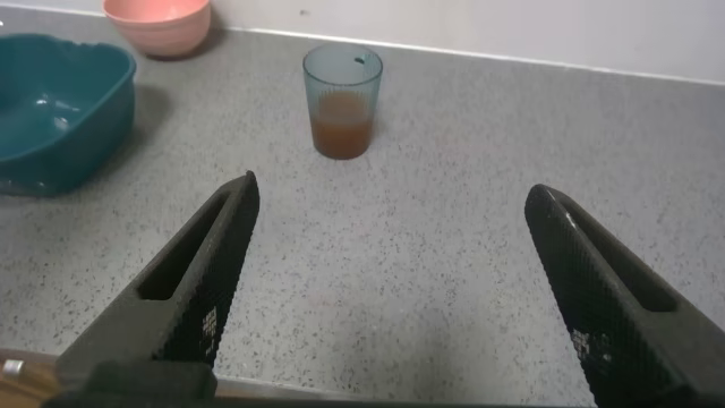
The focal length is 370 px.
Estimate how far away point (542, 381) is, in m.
0.30
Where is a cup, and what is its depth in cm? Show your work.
Position in the image: (343, 66)
Opposite edges: (342, 43), (342, 159)
Span in the image = 159 - 43 = 116 px
Real span ≈ 13.1 cm
Distance = focal length * real span / span in the image = 370 * 13.1 / 116 = 41.8 cm
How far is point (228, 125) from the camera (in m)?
0.48
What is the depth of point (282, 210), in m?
0.39
